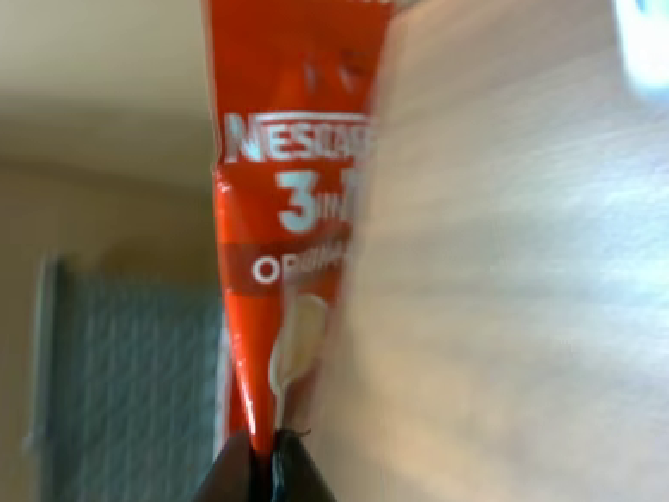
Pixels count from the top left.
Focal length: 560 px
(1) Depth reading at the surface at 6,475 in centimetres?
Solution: 72.9
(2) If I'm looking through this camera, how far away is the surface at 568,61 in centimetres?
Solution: 33.7
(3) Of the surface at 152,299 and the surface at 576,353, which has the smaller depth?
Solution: surface at 576,353
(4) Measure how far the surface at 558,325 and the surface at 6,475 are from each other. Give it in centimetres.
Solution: 75.8
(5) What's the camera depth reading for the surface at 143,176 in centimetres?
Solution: 85.5
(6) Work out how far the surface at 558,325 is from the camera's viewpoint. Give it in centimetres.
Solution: 33.7
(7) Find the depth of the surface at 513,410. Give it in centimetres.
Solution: 36.3
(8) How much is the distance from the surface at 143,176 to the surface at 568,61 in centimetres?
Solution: 67.7
